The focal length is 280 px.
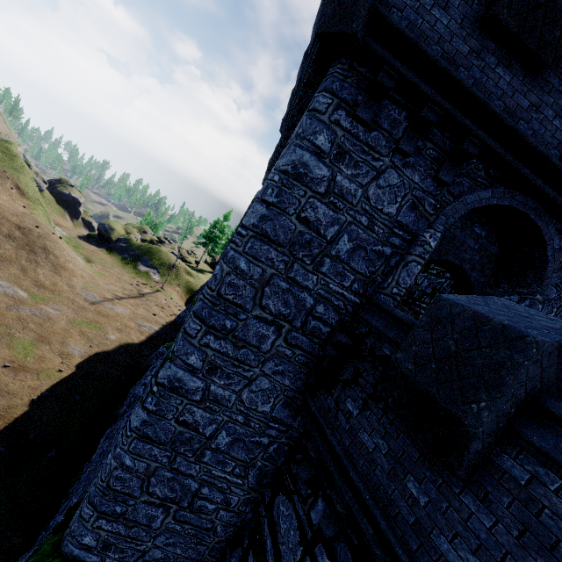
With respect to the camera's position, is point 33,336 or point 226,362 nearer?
point 226,362

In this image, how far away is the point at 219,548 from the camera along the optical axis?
6.78 m

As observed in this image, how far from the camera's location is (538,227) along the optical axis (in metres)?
6.00

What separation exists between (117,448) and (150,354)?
1315cm

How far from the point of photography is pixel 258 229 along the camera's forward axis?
17.7 feet

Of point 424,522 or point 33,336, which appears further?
point 33,336

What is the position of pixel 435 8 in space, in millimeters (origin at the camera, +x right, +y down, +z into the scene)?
(2492, -4408, 4543)

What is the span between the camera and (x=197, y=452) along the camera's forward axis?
6195 millimetres

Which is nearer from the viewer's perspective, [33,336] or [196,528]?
[196,528]

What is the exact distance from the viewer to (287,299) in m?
5.73

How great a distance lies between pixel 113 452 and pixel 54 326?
13335 millimetres

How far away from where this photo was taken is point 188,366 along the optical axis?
5.78 m

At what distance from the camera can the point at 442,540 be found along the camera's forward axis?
3.24m

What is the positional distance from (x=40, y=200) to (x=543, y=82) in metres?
37.0

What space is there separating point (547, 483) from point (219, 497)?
6.26 metres

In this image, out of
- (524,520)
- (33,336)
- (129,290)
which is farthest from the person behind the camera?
(129,290)

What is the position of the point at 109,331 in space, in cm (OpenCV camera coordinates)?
(-1111, 327, 1819)

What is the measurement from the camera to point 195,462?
6.24 meters

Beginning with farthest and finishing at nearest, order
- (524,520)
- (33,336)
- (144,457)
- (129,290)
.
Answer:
1. (129,290)
2. (33,336)
3. (144,457)
4. (524,520)

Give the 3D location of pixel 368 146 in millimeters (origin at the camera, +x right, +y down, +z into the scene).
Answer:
(1652, -2548, 5312)

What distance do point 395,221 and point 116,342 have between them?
710 inches

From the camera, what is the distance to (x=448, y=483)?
3.42 m

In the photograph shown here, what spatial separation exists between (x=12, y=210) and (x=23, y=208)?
10.4 ft
